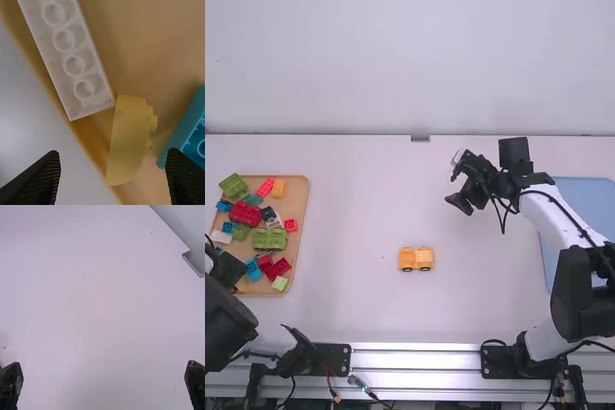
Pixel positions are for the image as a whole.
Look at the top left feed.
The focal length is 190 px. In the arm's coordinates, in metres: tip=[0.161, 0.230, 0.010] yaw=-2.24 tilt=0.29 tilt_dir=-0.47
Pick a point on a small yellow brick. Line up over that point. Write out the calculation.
Small yellow brick: pixel (128, 138)
Where the gripper would land: (115, 146)
Offset right in the image ≈ 0.008 m
Offset up in the image ≈ 0.006 m
Image right, in the arm's axes = (cos(yaw), sin(yaw)) = (cos(-2.24), sin(-2.24)) = (-0.620, -0.784)
Image up, in the arm's axes = (-sin(yaw), cos(yaw)) = (0.784, -0.620)
Move = offset right × image right + offset up × image up = 0.008 × (-0.620, -0.784) + 0.006 × (0.784, -0.620) = (0.000, -0.010) m
Goal = tip + move = (0.161, 0.230) + (0.000, -0.010) = (0.161, 0.220) m
Distance to move = √(0.000² + (-0.010)²) = 0.010 m
Lined up before moving (within 0.02 m)? 0.010 < 0.02, so yes
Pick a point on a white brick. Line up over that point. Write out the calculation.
White brick: pixel (61, 39)
Where the gripper would land: (115, 146)
Offset right in the image ≈ -0.033 m
Offset up in the image ≈ 0.063 m
Image right, in the arm's axes = (cos(yaw), sin(yaw)) = (cos(-2.24), sin(-2.24)) = (-0.620, -0.784)
Image up, in the arm's axes = (-sin(yaw), cos(yaw)) = (0.784, -0.620)
Move = offset right × image right + offset up × image up = -0.033 × (-0.620, -0.784) + 0.063 × (0.784, -0.620) = (0.070, -0.013) m
Goal = tip + move = (0.161, 0.230) + (0.070, -0.013) = (0.231, 0.217) m
Distance to move = √(0.070² + (-0.013)²) = 0.071 m
Lined up before moving (within 0.02 m)? 0.071 ≥ 0.02, so no
